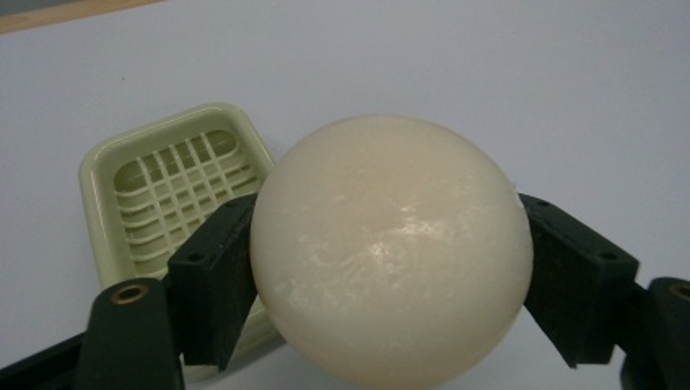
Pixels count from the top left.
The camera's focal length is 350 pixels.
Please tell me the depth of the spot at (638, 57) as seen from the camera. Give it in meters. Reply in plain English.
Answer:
Depth: 0.272 metres.
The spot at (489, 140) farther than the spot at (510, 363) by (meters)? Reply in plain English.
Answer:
That's about 0.069 metres.
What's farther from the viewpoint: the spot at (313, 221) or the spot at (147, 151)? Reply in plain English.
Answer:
Looks like the spot at (147, 151).
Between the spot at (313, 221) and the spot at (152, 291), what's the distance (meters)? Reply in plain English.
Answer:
Straight line: 0.033 metres.
